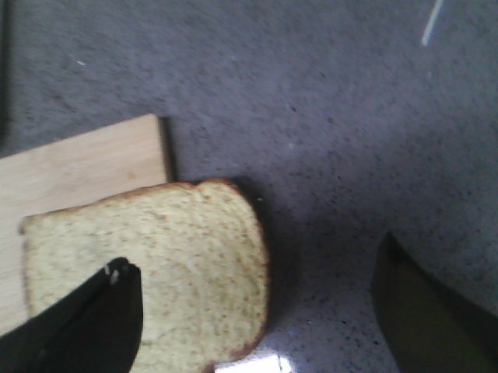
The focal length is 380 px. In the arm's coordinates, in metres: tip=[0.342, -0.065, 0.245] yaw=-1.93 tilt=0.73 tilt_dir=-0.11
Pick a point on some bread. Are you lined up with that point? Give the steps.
Bread: pixel (192, 237)
Spot straight below the gripper: (301, 298)
Offset right in the image ≈ -0.060 m
Offset up in the image ≈ 0.036 m
Image right, in the arm's axes = (cos(yaw), sin(yaw)) = (cos(-1.93), sin(-1.93)) = (-0.352, -0.936)
Image up, in the arm's axes = (-sin(yaw), cos(yaw)) = (0.936, -0.352)
Move = offset right × image right + offset up × image up = -0.060 × (-0.352, -0.936) + 0.036 × (0.936, -0.352) = (0.055, 0.043) m
Target = tip + move = (0.342, -0.065) + (0.055, 0.043) = (0.397, -0.022) m
Distance to move = √(0.055² + 0.043²) = 0.070 m
Lined up (within 0.02 m)? 0.070 ≥ 0.02, so no
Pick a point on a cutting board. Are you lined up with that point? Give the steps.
Cutting board: pixel (83, 169)
Spot straight below the gripper: (301, 298)
Offset right in the image ≈ -0.146 m
Offset up in the image ≈ 0.093 m
Image right, in the arm's axes = (cos(yaw), sin(yaw)) = (cos(-1.93), sin(-1.93)) = (-0.352, -0.936)
Image up, in the arm's axes = (-sin(yaw), cos(yaw)) = (0.936, -0.352)
Move = offset right × image right + offset up × image up = -0.146 × (-0.352, -0.936) + 0.093 × (0.936, -0.352) = (0.138, 0.104) m
Target = tip + move = (0.342, -0.065) + (0.138, 0.104) = (0.480, 0.039) m
Distance to move = √(0.138² + 0.104²) = 0.173 m
Lined up (within 0.02 m)? 0.173 ≥ 0.02, so no
